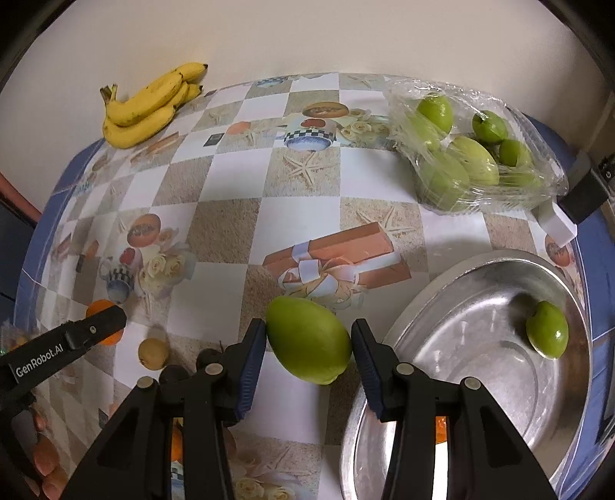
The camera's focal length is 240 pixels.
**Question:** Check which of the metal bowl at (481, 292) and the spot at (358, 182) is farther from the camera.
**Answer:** spot at (358, 182)

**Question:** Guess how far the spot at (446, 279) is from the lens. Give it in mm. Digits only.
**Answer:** 120

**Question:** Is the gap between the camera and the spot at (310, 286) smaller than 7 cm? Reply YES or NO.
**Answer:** NO

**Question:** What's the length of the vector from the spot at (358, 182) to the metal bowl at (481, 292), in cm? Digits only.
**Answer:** 13.3

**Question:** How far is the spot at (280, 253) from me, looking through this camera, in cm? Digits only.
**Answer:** 17.5

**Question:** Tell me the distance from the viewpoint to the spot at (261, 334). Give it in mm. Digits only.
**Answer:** 110

